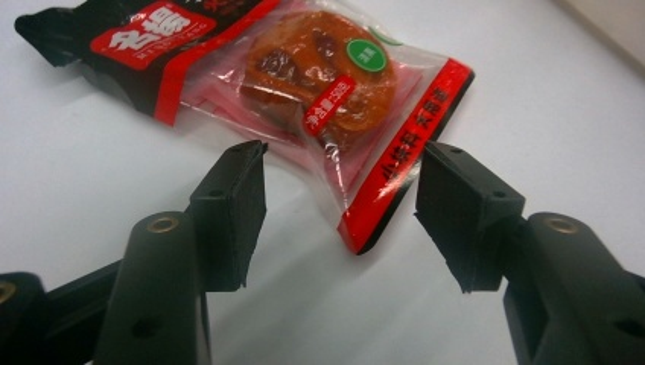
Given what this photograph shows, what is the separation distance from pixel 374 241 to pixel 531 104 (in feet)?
0.394

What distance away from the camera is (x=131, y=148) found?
0.404ft

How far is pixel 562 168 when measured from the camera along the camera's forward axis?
0.152 metres

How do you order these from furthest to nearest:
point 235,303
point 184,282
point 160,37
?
point 160,37
point 235,303
point 184,282

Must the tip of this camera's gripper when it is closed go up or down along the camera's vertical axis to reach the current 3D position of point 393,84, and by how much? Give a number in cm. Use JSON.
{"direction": "up", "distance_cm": 3.6}

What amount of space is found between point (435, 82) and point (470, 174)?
0.249 feet

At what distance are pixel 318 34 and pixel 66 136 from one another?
0.103 meters

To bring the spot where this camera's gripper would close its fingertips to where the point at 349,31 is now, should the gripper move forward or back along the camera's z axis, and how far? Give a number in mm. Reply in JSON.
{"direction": "forward", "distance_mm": 29}

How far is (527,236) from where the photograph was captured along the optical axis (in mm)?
69

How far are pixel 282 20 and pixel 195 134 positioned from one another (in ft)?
0.200

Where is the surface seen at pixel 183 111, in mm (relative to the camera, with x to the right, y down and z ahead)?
(-56, -29, 132)

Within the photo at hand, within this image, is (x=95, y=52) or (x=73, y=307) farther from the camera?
(x=95, y=52)

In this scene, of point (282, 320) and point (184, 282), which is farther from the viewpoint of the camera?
point (282, 320)

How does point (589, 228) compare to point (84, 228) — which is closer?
point (589, 228)

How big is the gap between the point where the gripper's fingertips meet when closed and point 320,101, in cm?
2.6

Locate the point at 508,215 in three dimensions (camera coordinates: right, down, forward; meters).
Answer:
(0.042, 0.007, 0.073)

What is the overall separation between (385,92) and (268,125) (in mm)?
48

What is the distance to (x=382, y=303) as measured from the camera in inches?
4.49

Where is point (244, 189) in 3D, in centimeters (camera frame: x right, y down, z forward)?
(-2.0, 0.2, 8.4)

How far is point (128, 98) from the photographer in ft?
0.406

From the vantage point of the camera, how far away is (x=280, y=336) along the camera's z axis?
4.12 inches

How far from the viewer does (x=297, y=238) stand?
0.390 ft

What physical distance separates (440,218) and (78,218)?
0.381 ft

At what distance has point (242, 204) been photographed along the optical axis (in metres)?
0.083

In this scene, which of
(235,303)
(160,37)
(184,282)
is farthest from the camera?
(160,37)

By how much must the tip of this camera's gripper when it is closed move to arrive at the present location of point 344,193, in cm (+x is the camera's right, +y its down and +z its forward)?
(0.3, 0.8, 0.5)

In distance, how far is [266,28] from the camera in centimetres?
13.7
